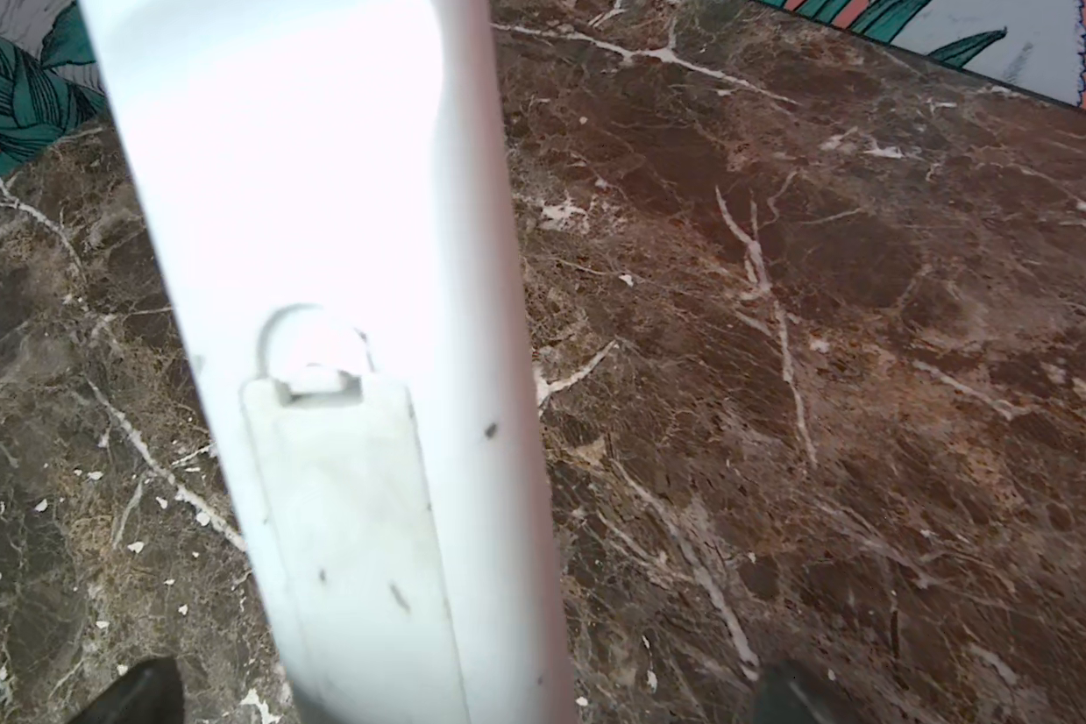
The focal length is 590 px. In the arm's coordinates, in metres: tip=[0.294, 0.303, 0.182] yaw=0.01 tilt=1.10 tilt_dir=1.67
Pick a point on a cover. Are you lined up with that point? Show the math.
Cover: pixel (356, 539)
Where the gripper would land if lowered straight down: (455, 694)
Error right in the picture ~ -0.007 m
Error up in the picture ~ 0.011 m
Picture right, in the arm's axes = (cos(yaw), sin(yaw)) = (cos(0.01), sin(0.01)) = (1.000, 0.010)
Picture up, in the arm's axes = (-sin(yaw), cos(yaw)) = (-0.010, 1.000)
Move = error right * picture right + error up * picture up = -0.007 * (1.000, 0.010) + 0.011 * (-0.010, 1.000) = (-0.007, 0.011) m
Goal = tip + move = (0.294, 0.303) + (-0.007, 0.011) = (0.287, 0.314) m
Length of the move = sqrt((-0.007)**2 + 0.011**2) = 0.013 m
Lined up (within 0.02 m)? 0.013 < 0.02, so yes
